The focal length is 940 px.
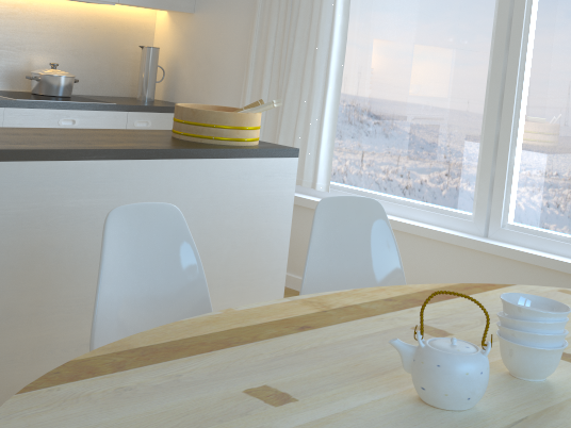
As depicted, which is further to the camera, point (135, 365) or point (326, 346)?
point (326, 346)

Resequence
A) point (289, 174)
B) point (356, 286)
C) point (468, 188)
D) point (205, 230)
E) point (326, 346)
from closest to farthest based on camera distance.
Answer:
1. point (326, 346)
2. point (356, 286)
3. point (205, 230)
4. point (289, 174)
5. point (468, 188)

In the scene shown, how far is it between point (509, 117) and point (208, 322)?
2790 mm

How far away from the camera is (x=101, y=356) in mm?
1925

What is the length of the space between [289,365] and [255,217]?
2.04m

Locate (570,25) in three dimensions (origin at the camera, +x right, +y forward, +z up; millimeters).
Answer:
(1359, 4367, 893)

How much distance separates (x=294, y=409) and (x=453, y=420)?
29 cm

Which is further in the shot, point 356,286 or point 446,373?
point 356,286

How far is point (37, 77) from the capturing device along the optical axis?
18.3 ft

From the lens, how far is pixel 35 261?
327 centimetres

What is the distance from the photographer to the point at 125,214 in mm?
2616

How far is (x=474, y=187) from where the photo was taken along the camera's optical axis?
4.80 meters

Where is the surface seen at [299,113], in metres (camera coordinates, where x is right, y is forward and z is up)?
(0.08, 5.32, 0.57)

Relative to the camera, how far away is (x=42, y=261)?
10.8ft

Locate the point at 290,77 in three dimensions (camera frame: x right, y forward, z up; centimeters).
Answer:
(3, 535, 78)

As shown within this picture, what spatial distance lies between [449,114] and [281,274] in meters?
1.36

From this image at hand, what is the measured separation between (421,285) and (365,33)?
2.74m

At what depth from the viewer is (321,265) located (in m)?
3.12

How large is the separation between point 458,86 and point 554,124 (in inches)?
22.8

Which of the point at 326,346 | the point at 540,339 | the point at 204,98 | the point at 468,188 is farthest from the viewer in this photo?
the point at 204,98

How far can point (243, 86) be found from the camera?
570cm

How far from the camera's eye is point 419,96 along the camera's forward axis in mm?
5000

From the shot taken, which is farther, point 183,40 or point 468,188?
point 183,40
